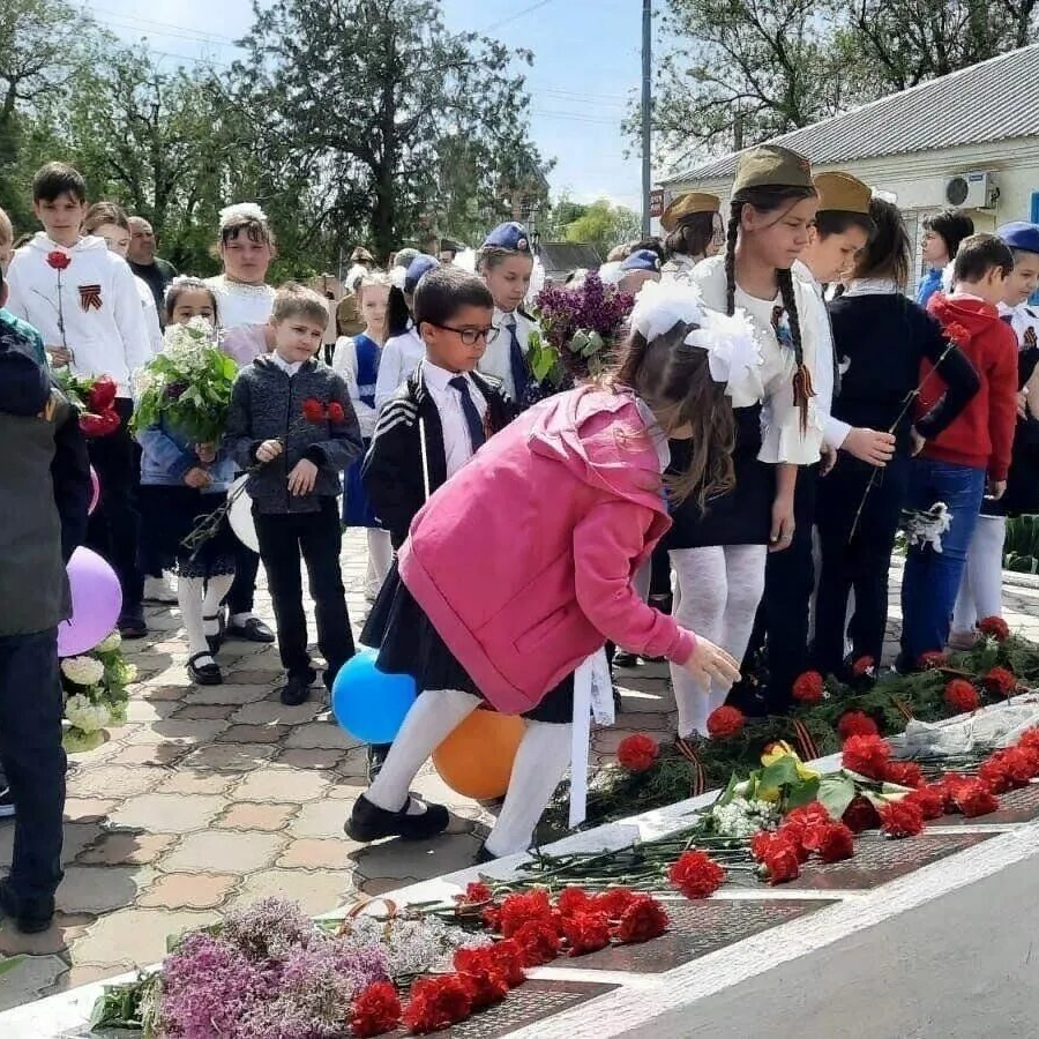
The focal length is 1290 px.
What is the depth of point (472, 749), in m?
3.434
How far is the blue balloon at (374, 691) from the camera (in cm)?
357.2
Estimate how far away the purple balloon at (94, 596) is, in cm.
382.2
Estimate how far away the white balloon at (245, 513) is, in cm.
489.8
